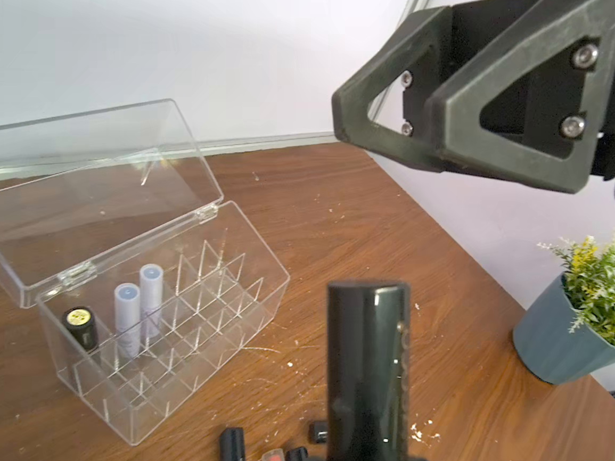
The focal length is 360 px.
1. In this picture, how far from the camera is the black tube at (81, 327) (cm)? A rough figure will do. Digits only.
28
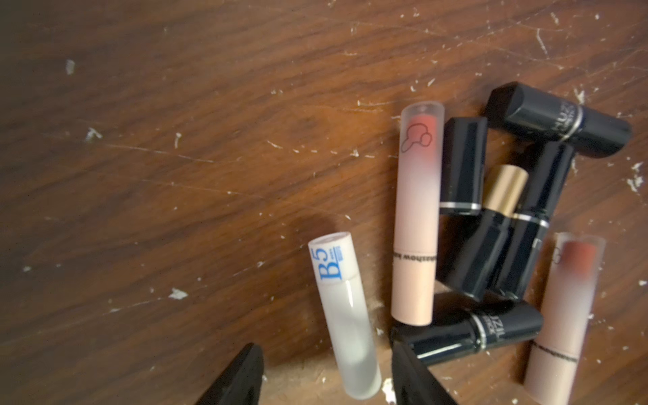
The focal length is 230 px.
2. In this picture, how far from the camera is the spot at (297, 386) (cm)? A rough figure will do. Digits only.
11
